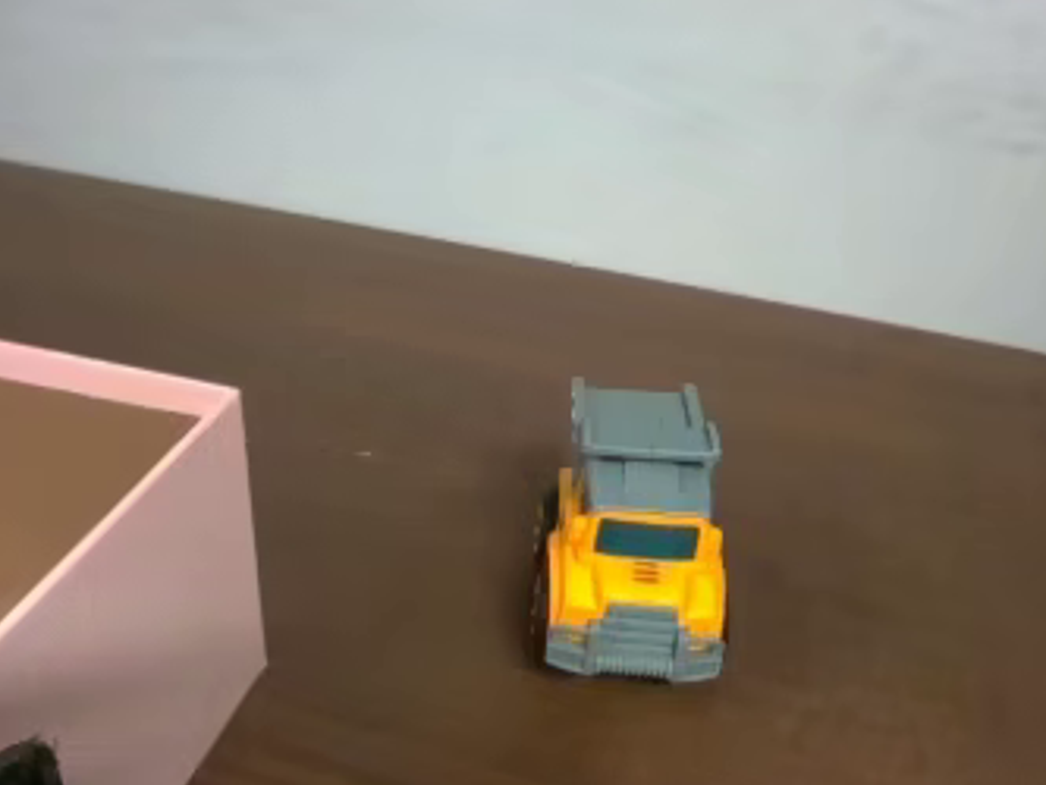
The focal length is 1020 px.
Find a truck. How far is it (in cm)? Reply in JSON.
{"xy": [629, 541], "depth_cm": 32.5}
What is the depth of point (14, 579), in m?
0.34
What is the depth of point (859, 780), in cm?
31.1
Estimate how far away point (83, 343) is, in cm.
49.2
